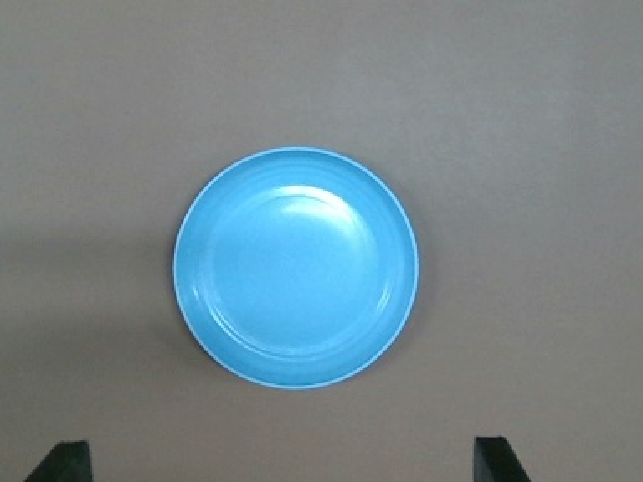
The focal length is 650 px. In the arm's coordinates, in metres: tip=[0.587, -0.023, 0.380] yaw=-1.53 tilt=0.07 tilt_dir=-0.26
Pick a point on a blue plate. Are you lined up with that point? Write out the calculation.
Blue plate: at (298, 268)
Where the gripper would land: (300, 261)
Offset right in the picture ~ -0.002 m
Offset up in the picture ~ -0.006 m
Picture right, in the arm's axes = (cos(yaw), sin(yaw)) = (cos(-1.53), sin(-1.53)) = (0.041, -0.999)
Picture up, in the arm's axes = (-sin(yaw), cos(yaw)) = (0.999, 0.041)
Move = offset right * picture right + offset up * picture up = -0.002 * (0.041, -0.999) + (-0.006) * (0.999, 0.041) = (-0.006, 0.002) m
New position = tip + move = (0.587, -0.023) + (-0.006, 0.002) = (0.581, -0.021) m
Length of the move = sqrt((-0.006)**2 + 0.002**2) = 0.006 m
Lined up (within 0.02 m)? 0.006 < 0.02, so yes
